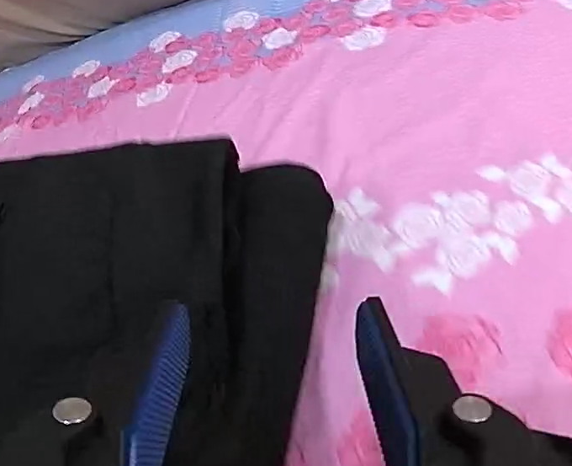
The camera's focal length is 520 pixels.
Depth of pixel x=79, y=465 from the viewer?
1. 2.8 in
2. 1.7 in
1.
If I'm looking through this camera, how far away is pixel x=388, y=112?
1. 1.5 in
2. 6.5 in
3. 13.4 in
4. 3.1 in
3.
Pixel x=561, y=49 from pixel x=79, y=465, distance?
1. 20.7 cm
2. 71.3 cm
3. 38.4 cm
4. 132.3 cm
3.
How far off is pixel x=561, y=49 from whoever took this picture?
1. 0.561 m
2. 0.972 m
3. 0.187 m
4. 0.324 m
4.
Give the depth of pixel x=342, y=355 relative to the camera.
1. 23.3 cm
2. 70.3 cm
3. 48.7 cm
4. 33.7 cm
1.
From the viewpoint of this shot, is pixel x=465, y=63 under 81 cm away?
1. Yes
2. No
1.
